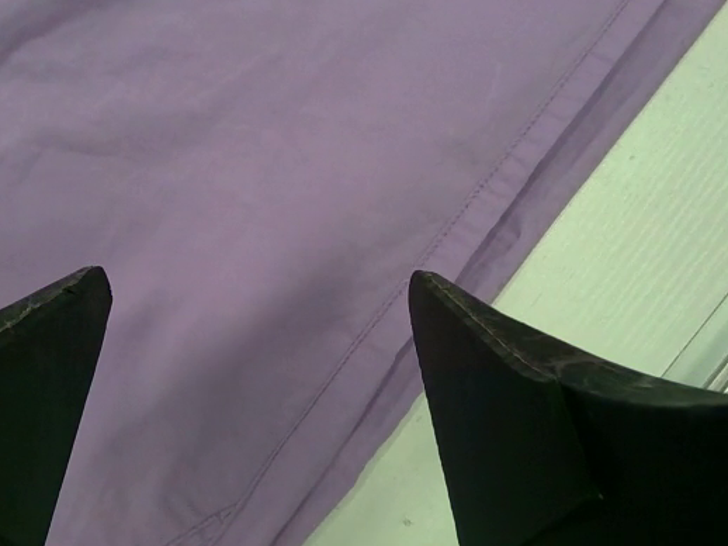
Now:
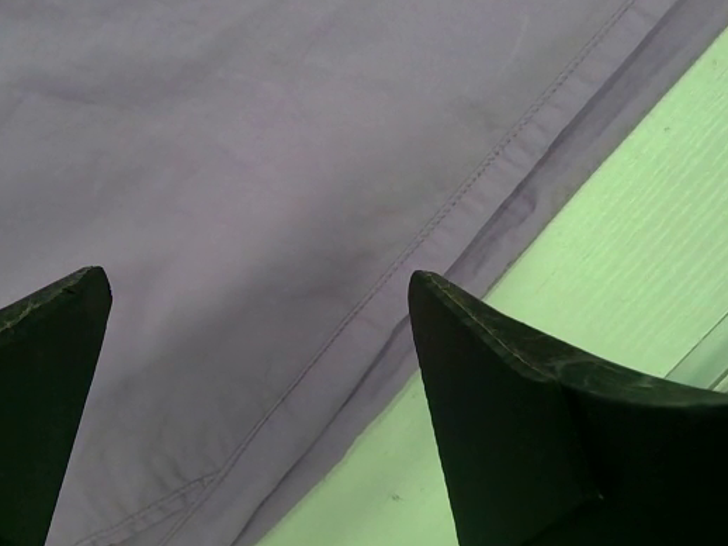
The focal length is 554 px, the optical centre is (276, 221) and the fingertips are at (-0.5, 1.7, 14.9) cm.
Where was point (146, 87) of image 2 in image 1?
[156, 139]
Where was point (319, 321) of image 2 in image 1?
[326, 351]
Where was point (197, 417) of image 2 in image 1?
[211, 451]
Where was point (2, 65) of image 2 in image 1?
[23, 123]
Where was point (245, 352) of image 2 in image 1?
[256, 385]
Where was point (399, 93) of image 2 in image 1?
[389, 135]
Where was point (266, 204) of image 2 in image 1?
[271, 242]
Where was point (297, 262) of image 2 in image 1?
[302, 295]
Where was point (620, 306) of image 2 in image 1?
[605, 321]
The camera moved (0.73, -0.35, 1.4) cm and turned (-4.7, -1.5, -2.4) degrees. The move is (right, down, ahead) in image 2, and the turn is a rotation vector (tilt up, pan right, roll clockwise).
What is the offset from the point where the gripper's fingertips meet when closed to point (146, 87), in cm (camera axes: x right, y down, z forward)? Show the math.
In image 1: (156, 139)
Lens distortion: small
Corrected for the turn = (156, 139) rotated by (4.7, 1.5, 2.4) degrees = (174, 88)
Disparity in x = 174 - 146 = 28 px
Pixels from centre = 174 - 276 = -102 px
Depth = (focal length · move right - pixels from centre · move ahead) / disparity = (554 · 0.73 - (-102) · 1.4) / 28 = (404.42 - (-142.8)) / 28 = 547.22 / 28 = 19.5 cm
Right of the camera = (x - centre x) · depth / focal length = (146 - 276) · 19.5 / 554 = -4.6 cm
Down from the camera = (y - centre y) · depth / focal length = (87 - 221) · 19.5 / 554 = -4.7 cm
From the fingertips = (right, down, depth) - fingertips = (-4.6, -4.7, 19.5) - (-0.5, 1.7, 14.9) = (-4.1, -6.4, 4.6) cm
Would the fingertips close on that exact spot? no
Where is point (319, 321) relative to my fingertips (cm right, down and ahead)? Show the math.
In image 1: (326, 351)
Lens distortion: small
Corrected for the turn = (326, 351) rotated by (4.7, 1.5, 2.4) degrees = (335, 306)
Disparity in x = 335 - 319 = 16 px
Pixels from centre = 335 - 276 = 59 px
Depth = (focal length · move right - pixels from centre · move ahead) / disparity = (554 · 0.73 - 59 · 1.4) / 16 = (404.42 - 82.6) / 16 = 321.82 / 16 = 20.1 cm
Right of the camera = (x - centre x) · depth / focal length = (319 - 276) · 20.1 / 554 = 1.6 cm
Down from the camera = (y - centre y) · depth / focal length = (321 - 221) · 20.1 / 554 = 3.6 cm
From the fingertips = (right, down, depth) - fingertips = (1.6, 3.6, 20.1) - (-0.5, 1.7, 14.9) = (2.1, 1.9, 5.2) cm
Would the fingertips close on that exact spot? no
